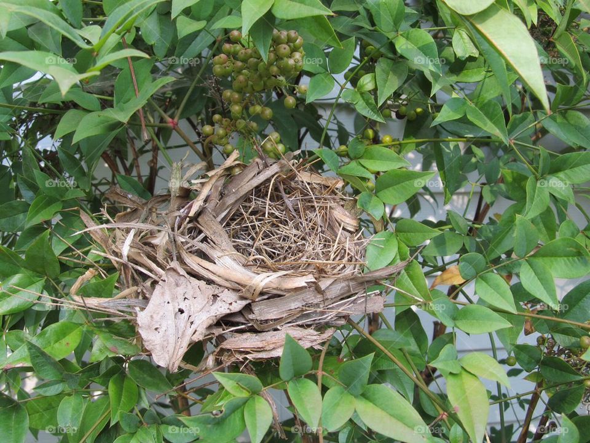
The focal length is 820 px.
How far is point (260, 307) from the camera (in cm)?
47.4
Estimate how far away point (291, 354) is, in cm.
43.7
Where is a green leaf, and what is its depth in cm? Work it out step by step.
Pixel: (512, 46)
Opposite edges: (485, 9), (547, 109)
Apparent size = sqrt((547 - 485)^2 + (109 - 9)^2) = 118 px
Actual size ≈ 5.8 cm
Depth = focal length * actual size / apparent size = 820 * 5.8 / 118 = 40.3 cm
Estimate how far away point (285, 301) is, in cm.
47.5
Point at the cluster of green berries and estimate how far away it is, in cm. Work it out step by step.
Pixel: (252, 87)
Opposite edges: (225, 154), (281, 31)
Apparent size = sqrt((281 - 225)^2 + (154 - 31)^2) = 135 px
Actual size ≈ 8.6 cm
Depth = focal length * actual size / apparent size = 820 * 8.6 / 135 = 52.2 cm
